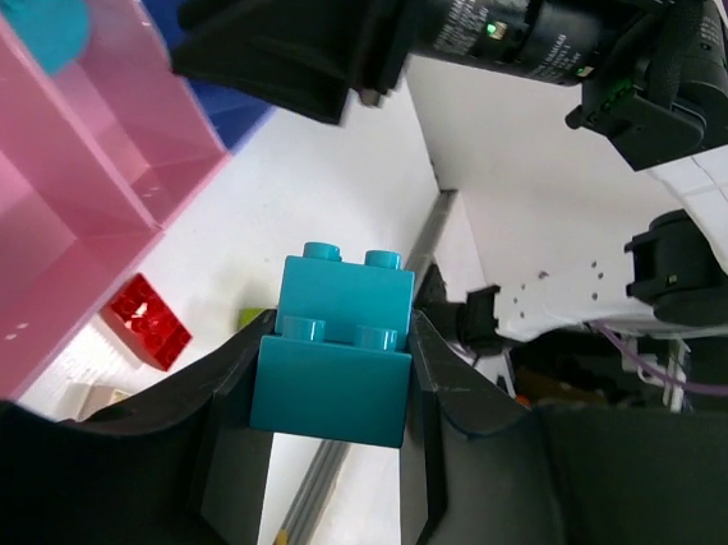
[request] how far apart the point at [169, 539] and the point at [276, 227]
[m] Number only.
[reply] 0.416
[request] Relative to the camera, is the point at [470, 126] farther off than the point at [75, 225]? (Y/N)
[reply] Y
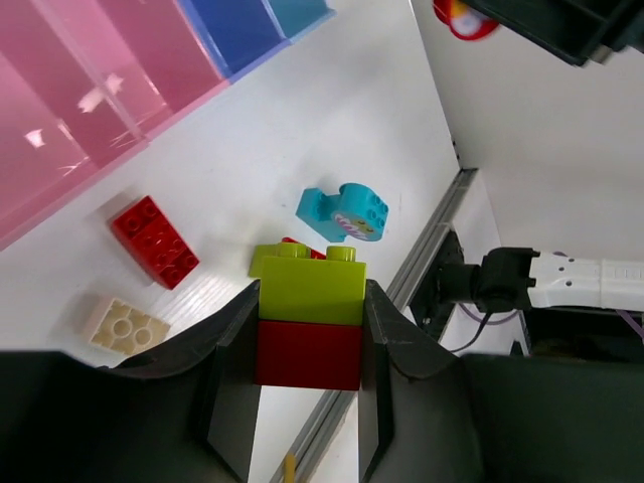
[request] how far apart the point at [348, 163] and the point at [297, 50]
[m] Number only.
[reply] 0.137
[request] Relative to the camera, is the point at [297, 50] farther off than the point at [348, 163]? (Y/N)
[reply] N
